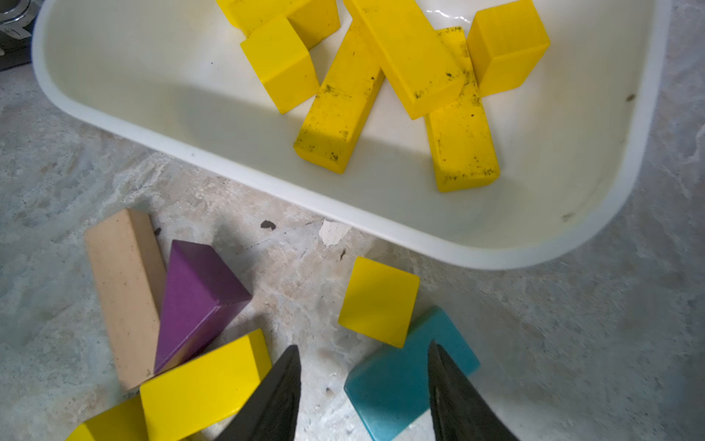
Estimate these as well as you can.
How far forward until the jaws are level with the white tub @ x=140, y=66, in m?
0.10 m.
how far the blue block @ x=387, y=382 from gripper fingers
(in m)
0.03 m.
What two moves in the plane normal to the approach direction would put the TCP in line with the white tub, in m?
0.13 m left and 0.10 m up.
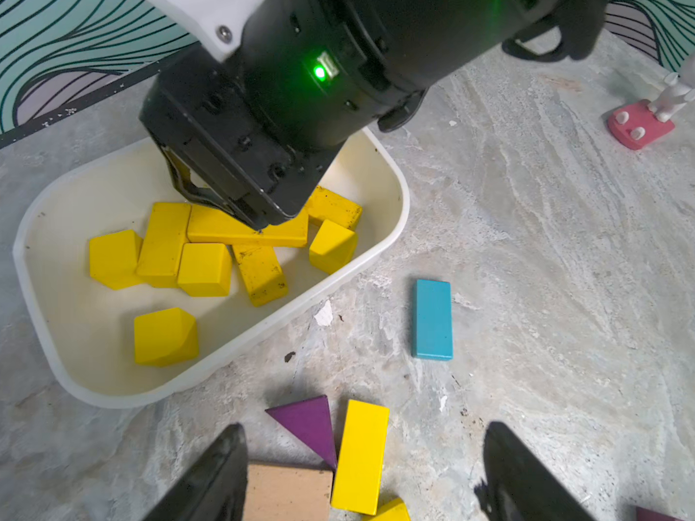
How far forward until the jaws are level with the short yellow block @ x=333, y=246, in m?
0.17 m.
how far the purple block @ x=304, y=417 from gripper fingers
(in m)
0.14 m.
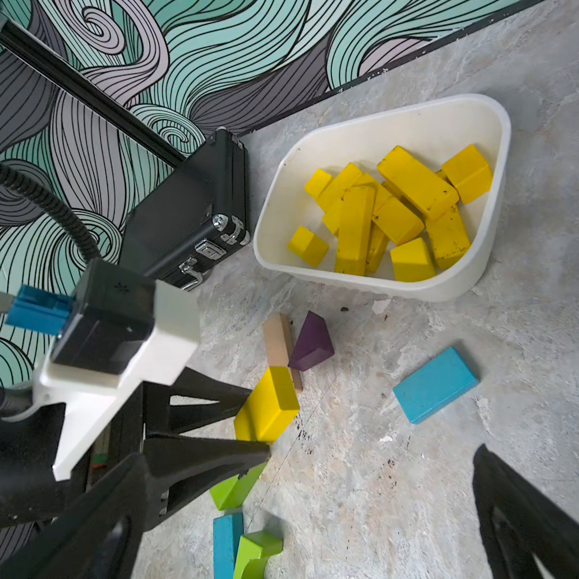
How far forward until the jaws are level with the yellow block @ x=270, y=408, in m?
0.08 m.
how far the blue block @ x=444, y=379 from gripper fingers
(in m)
0.19 m.
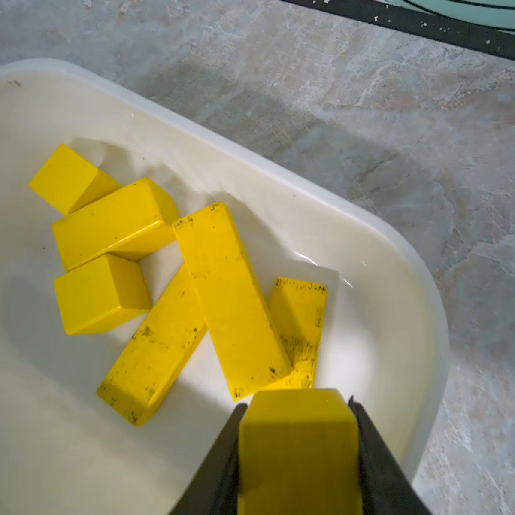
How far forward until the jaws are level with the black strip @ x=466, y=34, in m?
0.19 m.
